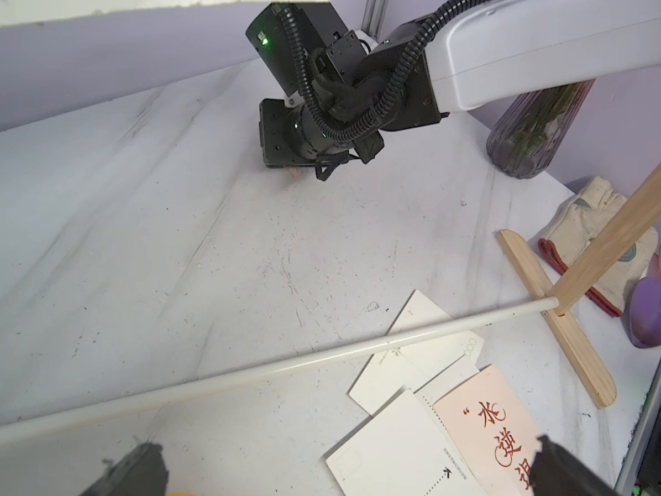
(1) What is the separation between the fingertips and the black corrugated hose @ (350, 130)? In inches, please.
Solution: 10.0 in
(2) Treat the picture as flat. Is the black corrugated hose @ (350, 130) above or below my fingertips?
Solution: above
